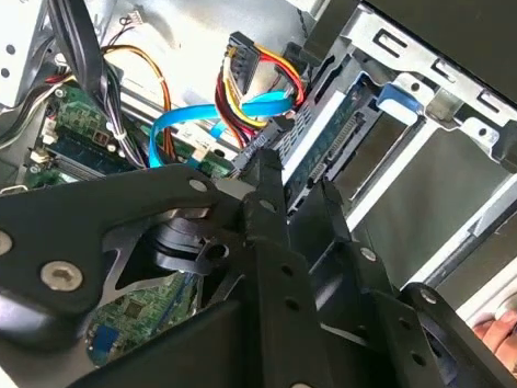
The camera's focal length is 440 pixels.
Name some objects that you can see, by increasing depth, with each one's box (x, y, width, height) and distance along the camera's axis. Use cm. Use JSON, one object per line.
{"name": "black power connector", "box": [227, 32, 33, 61], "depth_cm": 19.0}
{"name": "blue flat cable", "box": [148, 91, 144, 77], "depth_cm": 23.5}
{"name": "green circuit board", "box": [56, 87, 177, 91], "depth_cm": 32.8}
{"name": "green circuit board", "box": [24, 167, 42, 23], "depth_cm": 35.5}
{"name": "green circuit board", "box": [87, 273, 108, 92], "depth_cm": 44.6}

